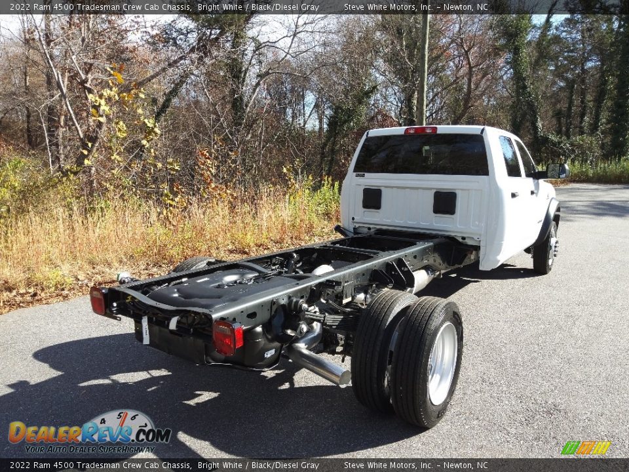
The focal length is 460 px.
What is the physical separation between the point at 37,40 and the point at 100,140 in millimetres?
2175

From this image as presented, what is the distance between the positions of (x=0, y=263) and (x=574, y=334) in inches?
266

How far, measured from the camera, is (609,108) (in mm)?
28172

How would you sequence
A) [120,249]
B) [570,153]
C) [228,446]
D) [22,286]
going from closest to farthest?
[228,446] < [22,286] < [120,249] < [570,153]

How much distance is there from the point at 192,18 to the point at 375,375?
12751mm

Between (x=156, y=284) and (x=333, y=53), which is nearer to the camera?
(x=156, y=284)

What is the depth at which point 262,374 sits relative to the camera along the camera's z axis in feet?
12.4

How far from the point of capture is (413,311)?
305 cm

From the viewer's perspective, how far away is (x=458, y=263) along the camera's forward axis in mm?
5312

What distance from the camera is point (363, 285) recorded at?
3920 millimetres

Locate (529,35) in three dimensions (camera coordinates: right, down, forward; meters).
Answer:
(14.18, -13.27, 30.20)

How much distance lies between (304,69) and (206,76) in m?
3.30

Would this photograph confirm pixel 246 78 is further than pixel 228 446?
Yes

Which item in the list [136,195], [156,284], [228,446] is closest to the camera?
[228,446]

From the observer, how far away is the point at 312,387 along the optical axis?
3553 millimetres

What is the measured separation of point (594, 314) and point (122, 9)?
35.5 feet

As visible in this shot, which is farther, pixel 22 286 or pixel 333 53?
pixel 333 53

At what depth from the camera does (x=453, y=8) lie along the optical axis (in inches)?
844

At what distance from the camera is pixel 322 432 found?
116 inches

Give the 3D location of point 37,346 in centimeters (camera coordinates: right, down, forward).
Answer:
(-257, 102, 424)

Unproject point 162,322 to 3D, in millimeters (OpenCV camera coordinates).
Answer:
(-980, 554, 2941)

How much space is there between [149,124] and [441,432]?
7188 millimetres

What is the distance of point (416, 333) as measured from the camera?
2.91 m
